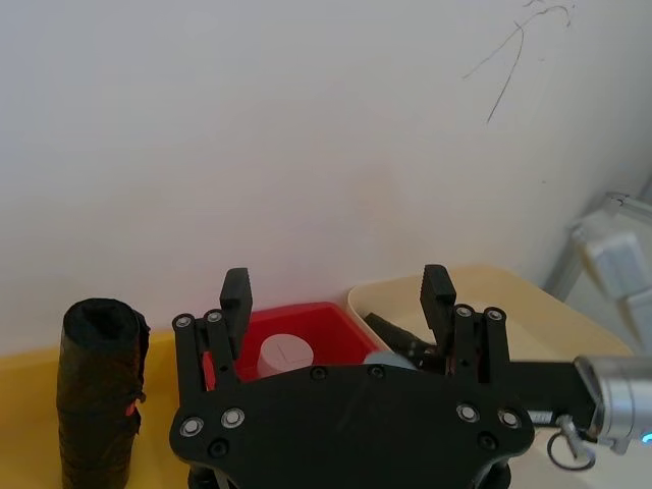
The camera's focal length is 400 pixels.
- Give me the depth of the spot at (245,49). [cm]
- 30.0 cm
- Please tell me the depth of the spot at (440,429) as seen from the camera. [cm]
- 10.0 cm
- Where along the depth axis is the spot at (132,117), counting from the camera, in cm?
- 27.6 cm
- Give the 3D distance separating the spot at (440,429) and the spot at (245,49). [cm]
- 29.2 cm
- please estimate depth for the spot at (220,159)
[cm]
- 32.9 cm
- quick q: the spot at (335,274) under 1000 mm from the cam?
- yes
